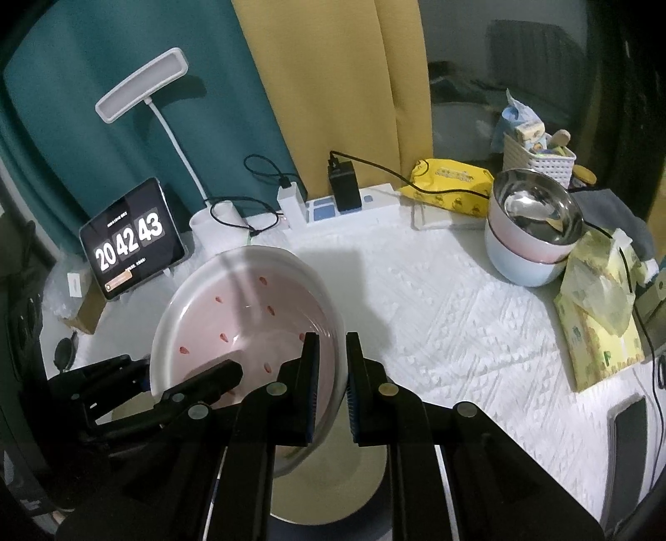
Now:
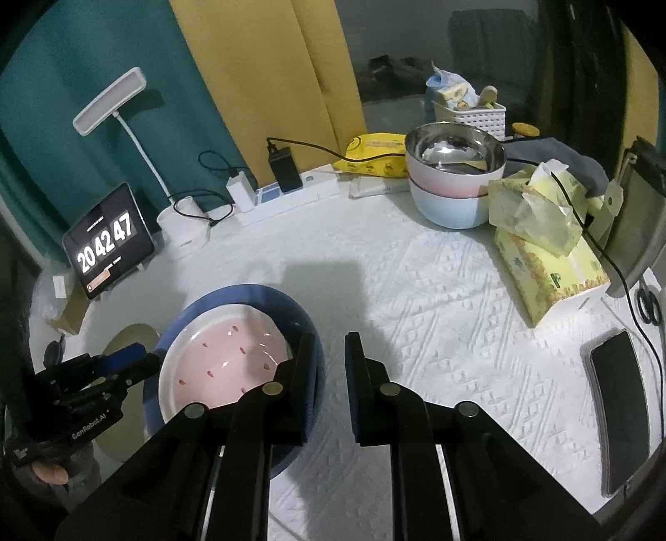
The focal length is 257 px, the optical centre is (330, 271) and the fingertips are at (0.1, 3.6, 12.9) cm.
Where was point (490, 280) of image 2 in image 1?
[547, 342]
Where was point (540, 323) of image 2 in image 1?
[584, 391]
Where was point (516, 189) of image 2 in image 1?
[596, 270]
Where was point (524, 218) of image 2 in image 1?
[593, 295]
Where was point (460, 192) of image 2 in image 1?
[539, 256]
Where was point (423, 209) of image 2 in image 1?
[494, 259]
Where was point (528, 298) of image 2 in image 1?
[579, 366]
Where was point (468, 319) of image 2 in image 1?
[525, 382]
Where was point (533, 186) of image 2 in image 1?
[609, 270]
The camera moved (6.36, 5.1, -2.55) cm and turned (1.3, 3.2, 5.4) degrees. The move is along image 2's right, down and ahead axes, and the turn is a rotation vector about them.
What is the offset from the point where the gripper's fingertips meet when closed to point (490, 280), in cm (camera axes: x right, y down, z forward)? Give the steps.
In image 1: (547, 342)
Lens distortion: too large to triangulate
Estimated depth ≈ 23.5 cm
Right of the camera ≈ 17.1 cm
Down from the camera ≈ 1.0 cm
From the fingertips = (right, down, depth) - fingertips = (17.1, 1.0, 23.5) - (0.1, 3.6, 12.9) = (17.0, -2.6, 10.6) cm
Between the fingers? no
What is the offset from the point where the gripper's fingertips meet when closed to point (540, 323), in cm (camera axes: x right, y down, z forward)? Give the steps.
In image 1: (584, 391)
Lens distortion: too large to triangulate
Estimated depth ≈ 17.8 cm
Right of the camera ≈ 19.8 cm
Down from the camera ≈ 4.9 cm
From the fingertips = (right, down, depth) - fingertips = (19.8, 4.9, 17.8) - (0.1, 3.6, 12.9) = (19.7, 1.3, 4.9) cm
Between the fingers? no
